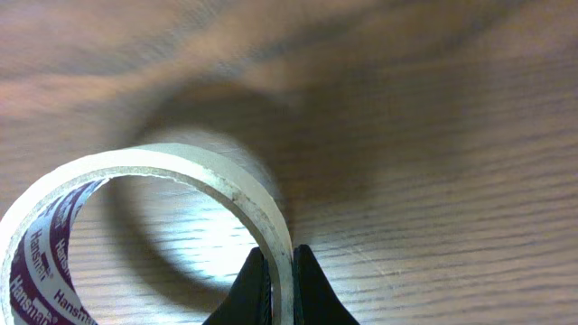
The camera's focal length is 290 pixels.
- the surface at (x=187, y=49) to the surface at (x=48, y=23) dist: 0.057 metres
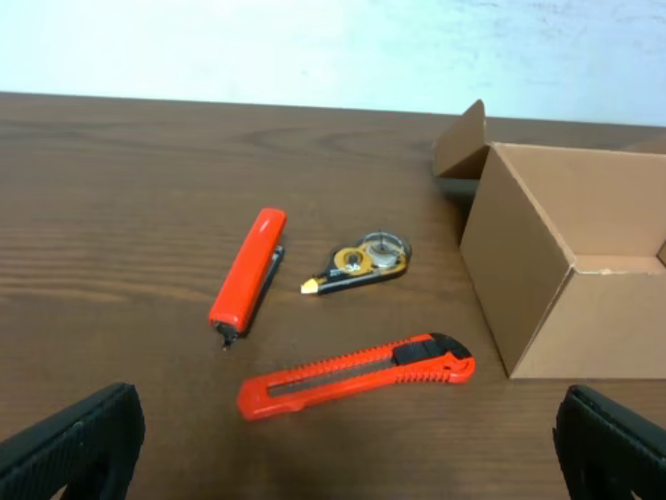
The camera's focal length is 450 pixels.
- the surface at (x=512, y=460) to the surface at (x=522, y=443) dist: 0.013 metres
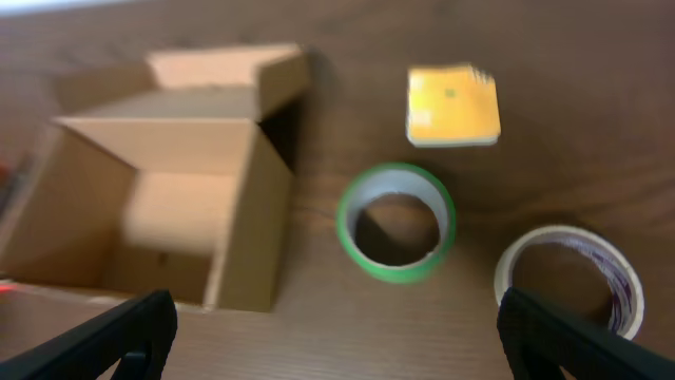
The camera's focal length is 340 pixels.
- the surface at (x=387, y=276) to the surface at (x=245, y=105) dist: 0.182 metres
